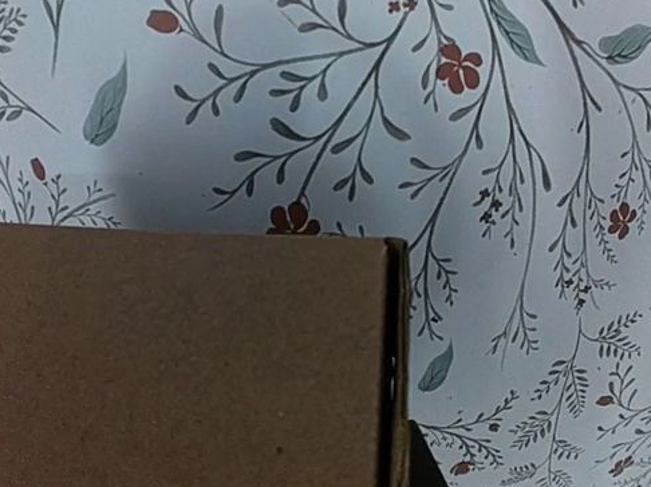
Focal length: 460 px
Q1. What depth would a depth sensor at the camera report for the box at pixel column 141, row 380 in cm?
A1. 5.4 cm.

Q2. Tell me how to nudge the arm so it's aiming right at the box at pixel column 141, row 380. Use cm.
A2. Left 3.3 cm; up 4.2 cm.

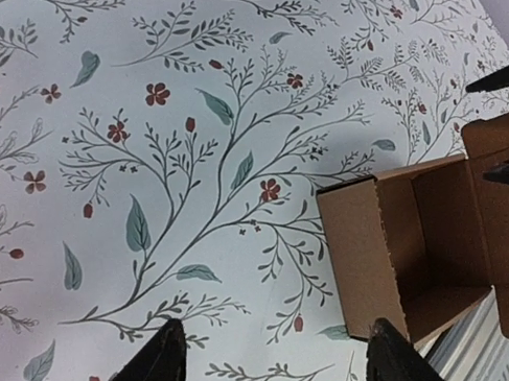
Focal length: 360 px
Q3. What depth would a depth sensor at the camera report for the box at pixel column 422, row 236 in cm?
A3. 28.3 cm.

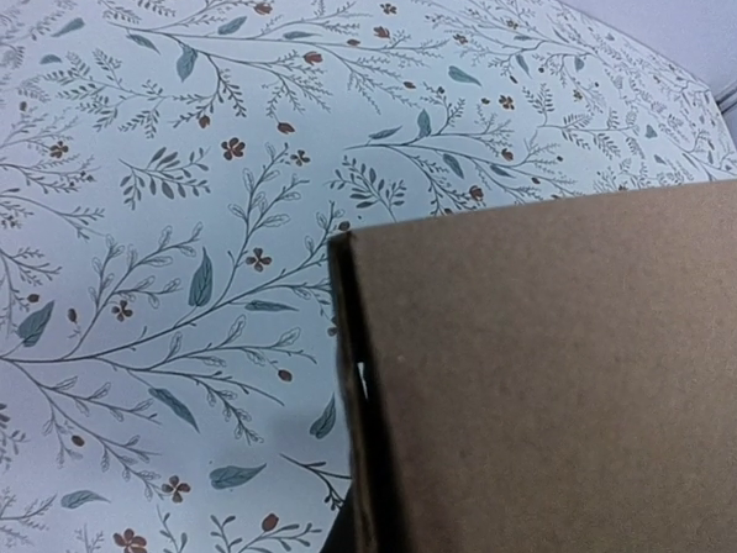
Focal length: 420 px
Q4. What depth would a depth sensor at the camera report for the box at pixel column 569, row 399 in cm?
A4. 4.7 cm.

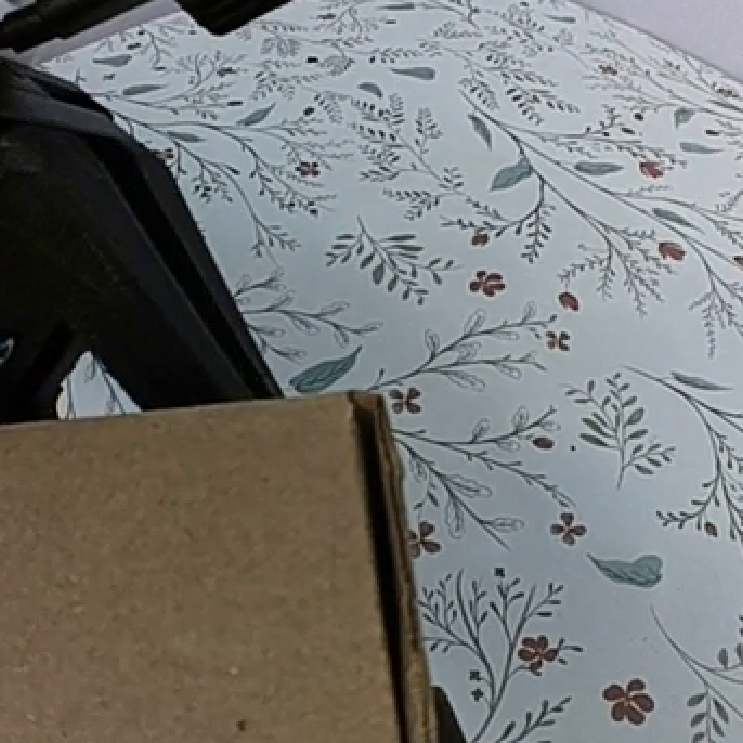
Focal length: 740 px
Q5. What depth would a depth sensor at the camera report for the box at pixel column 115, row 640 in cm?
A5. 5.5 cm.

